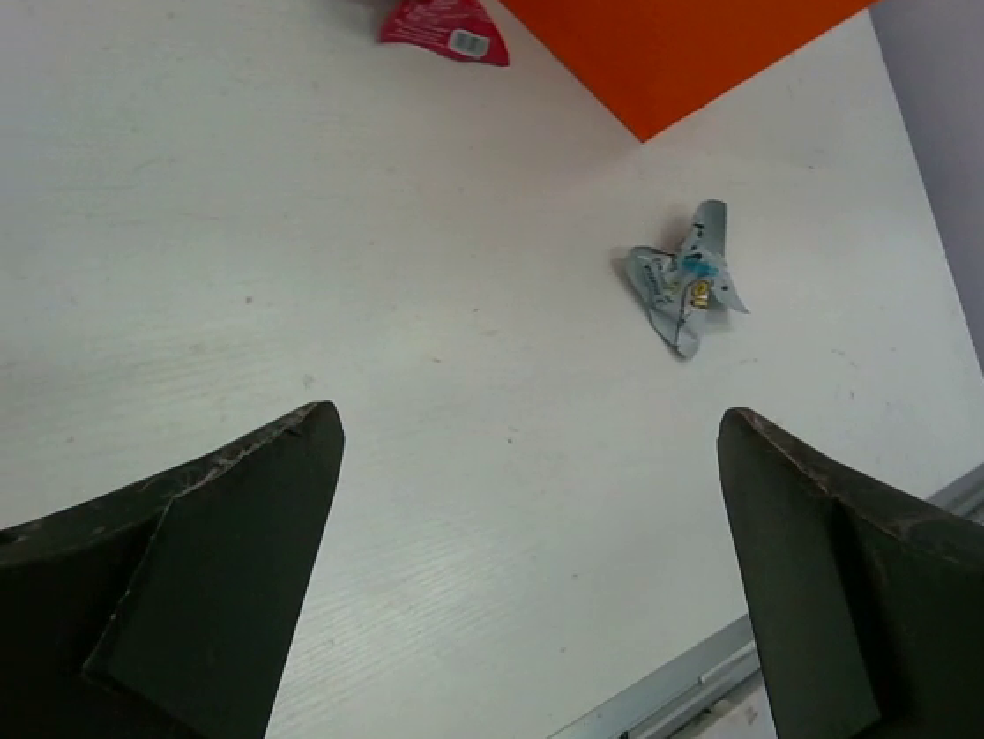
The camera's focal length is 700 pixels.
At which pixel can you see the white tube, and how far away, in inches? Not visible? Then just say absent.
absent

